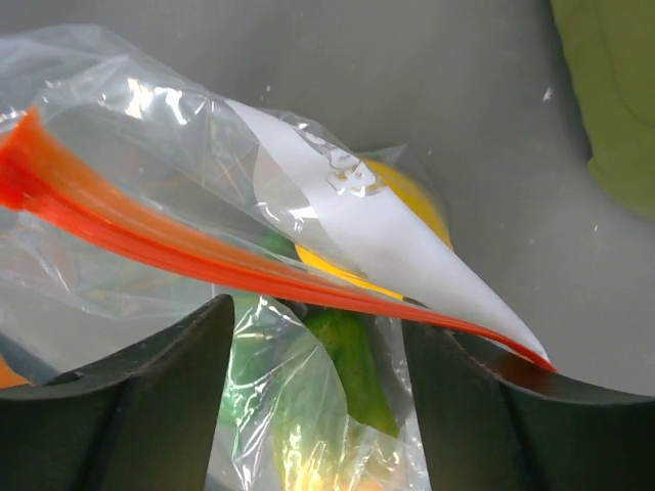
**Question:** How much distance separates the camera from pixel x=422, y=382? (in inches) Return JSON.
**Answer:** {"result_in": 4.7}

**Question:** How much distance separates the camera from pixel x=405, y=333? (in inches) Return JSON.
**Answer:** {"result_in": 5.6}

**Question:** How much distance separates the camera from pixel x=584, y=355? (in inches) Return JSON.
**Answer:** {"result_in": 8.8}

